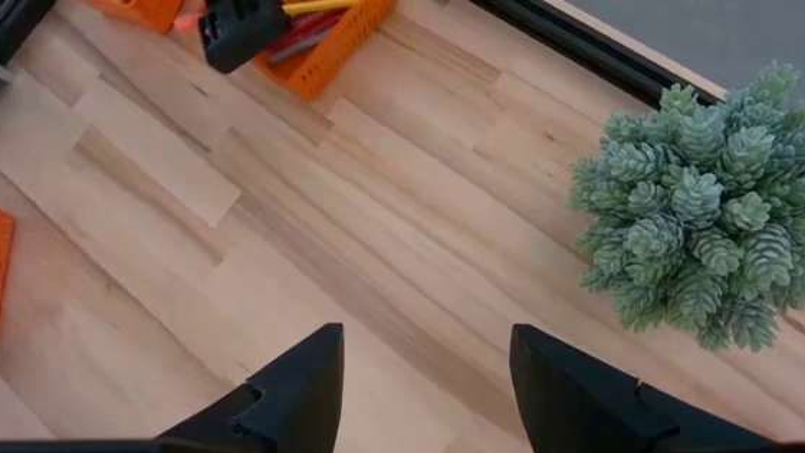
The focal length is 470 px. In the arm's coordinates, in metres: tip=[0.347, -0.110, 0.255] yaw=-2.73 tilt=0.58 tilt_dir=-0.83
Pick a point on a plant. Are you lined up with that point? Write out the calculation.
Plant: at (713, 187)
Going straight down, the gripper lands at: (474, 347)
Error right in the picture ≈ 0.116 m
Error up in the picture ≈ 0.071 m
Picture right, in the arm's axes = (cos(yaw), sin(yaw)) = (cos(-2.73), sin(-2.73)) = (-0.916, -0.400)
Picture up, in the arm's axes = (-sin(yaw), cos(yaw)) = (0.400, -0.916)
Move = error right × picture right + error up × picture up = 0.116 × (-0.916, -0.400) + 0.071 × (0.400, -0.916) = (-0.078, -0.111) m
Goal = tip + move = (0.347, -0.110) + (-0.078, -0.111) = (0.269, -0.221) m
Distance to move = √((-0.078)² + (-0.111)²) = 0.136 m
Lined up (within 0.02 m)? 0.136 ≥ 0.02, so no
